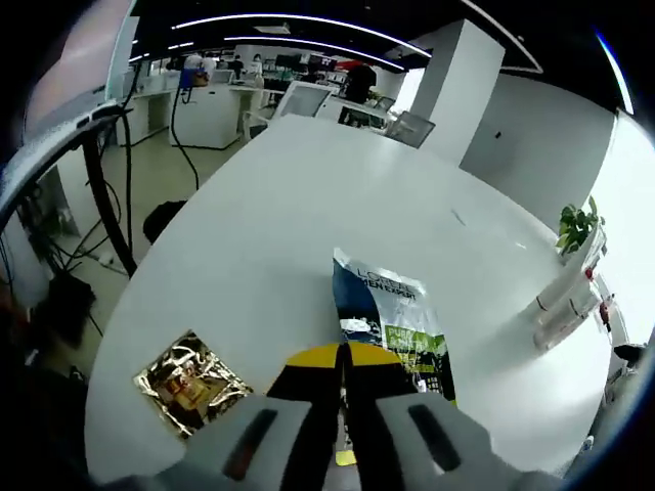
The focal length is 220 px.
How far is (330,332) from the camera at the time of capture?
0.502 feet

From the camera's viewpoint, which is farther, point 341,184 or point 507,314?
point 341,184

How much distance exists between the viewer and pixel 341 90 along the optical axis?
3.495 meters

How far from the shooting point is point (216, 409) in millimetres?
89

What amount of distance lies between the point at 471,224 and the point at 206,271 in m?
0.464

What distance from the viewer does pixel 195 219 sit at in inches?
7.94

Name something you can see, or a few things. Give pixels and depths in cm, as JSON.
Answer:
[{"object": "sachet", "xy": [394, 326], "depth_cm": 15.8}]

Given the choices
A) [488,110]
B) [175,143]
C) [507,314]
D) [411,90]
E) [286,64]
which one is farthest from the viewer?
[411,90]

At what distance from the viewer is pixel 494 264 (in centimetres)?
29.7

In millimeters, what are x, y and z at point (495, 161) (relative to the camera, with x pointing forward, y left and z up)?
(2275, -2387, 1224)

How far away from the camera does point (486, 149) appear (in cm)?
241.3

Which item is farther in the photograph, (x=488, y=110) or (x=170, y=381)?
(x=488, y=110)

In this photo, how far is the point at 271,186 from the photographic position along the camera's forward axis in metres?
0.284

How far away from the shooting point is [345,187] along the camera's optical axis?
1.097 feet

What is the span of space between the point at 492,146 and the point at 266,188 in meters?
3.496

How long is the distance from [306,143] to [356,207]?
26.6 centimetres

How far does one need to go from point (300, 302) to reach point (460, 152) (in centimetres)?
308.7

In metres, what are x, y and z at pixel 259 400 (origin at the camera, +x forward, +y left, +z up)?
(0.059, 0.025, -0.055)
